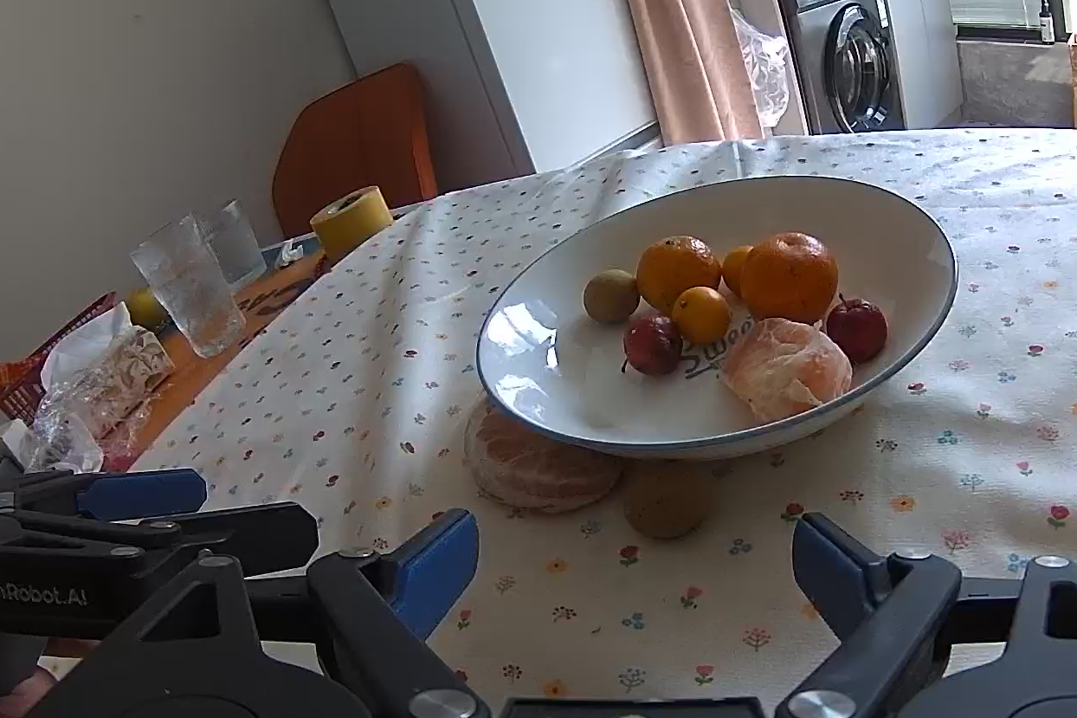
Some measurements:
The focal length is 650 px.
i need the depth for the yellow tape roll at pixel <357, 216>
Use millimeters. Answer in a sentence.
The yellow tape roll at pixel <357, 216> appears at a camera distance of 583 mm.

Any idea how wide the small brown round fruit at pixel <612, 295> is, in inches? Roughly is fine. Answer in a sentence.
Side to side, the width of the small brown round fruit at pixel <612, 295> is about 1 in.

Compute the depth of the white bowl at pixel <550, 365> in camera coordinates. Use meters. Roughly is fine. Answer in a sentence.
Along the camera's viewing axis, the white bowl at pixel <550, 365> is 0.29 m out.

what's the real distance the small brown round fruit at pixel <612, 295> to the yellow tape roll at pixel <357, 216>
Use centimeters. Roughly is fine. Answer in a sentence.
The vector from the small brown round fruit at pixel <612, 295> to the yellow tape roll at pixel <357, 216> has a length of 39 cm.

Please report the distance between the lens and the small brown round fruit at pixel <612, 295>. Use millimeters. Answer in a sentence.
From the viewpoint of this photo, the small brown round fruit at pixel <612, 295> is 313 mm away.

